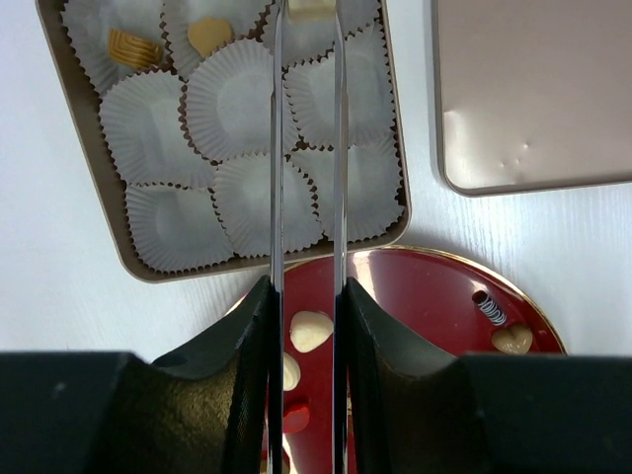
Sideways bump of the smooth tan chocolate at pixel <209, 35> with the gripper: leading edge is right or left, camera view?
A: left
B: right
A

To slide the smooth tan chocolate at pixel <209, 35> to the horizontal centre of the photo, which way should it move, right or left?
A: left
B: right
B

